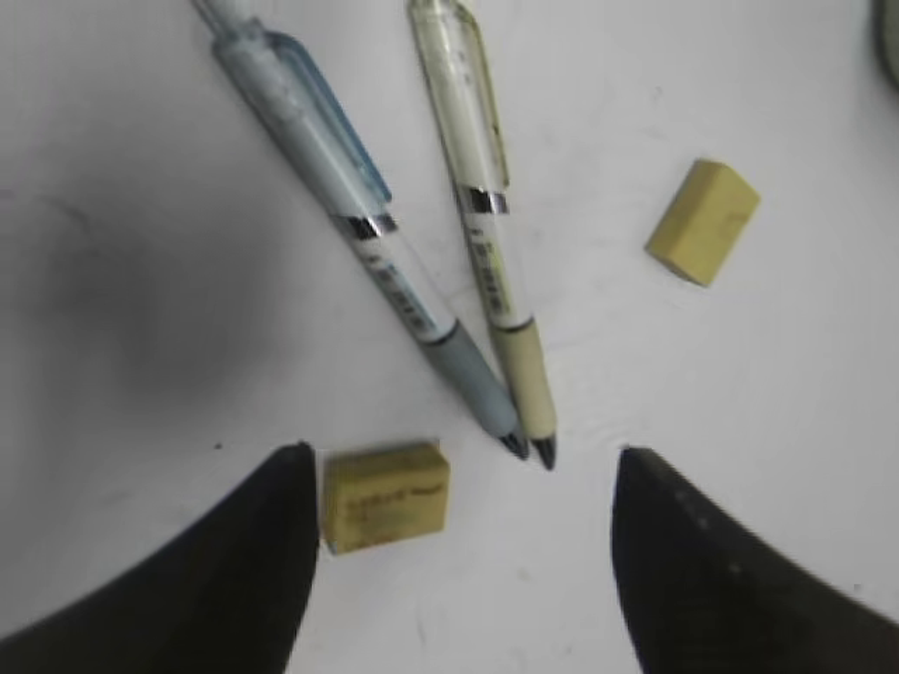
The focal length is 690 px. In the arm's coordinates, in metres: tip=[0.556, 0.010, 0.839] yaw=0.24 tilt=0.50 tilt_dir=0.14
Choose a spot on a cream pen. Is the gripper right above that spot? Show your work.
Cream pen: at (485, 230)
Where the gripper would land: (342, 351)
Gap right in the picture ~ 0.036 m
Gap up in the picture ~ 0.027 m
Picture right, in the arm's axes = (cos(yaw), sin(yaw)) = (cos(0.24), sin(0.24)) = (0.971, 0.238)
Picture up, in the arm's axes = (-sin(yaw), cos(yaw)) = (-0.238, 0.971)
Move = gap right * picture right + gap up * picture up = 0.036 * (0.971, 0.238) + 0.027 * (-0.238, 0.971) = (0.029, 0.035) m
Target = tip + move = (0.556, 0.010) + (0.029, 0.035) = (0.585, 0.045) m
Distance to move = sqrt(0.029**2 + 0.035**2) = 0.045 m
Lined up (within 0.02 m)? 0.045 >= 0.02, so no
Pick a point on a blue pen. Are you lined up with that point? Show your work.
Blue pen: at (370, 230)
Where the gripper would land: (342, 351)
Gap right in the picture ~ 0.006 m
Gap up in the picture ~ 0.032 m
Picture right, in the arm's axes = (cos(yaw), sin(yaw)) = (cos(0.24), sin(0.24)) = (0.971, 0.238)
Picture up, in the arm's axes = (-sin(yaw), cos(yaw)) = (-0.238, 0.971)
Move = gap right * picture right + gap up * picture up = 0.006 * (0.971, 0.238) + 0.032 * (-0.238, 0.971) = (-0.002, 0.033) m
Target = tip + move = (0.556, 0.010) + (-0.002, 0.033) = (0.554, 0.043) m
Distance to move = sqrt((-0.002)**2 + 0.033**2) = 0.033 m
Lined up (within 0.02 m)? 0.033 >= 0.02, so no
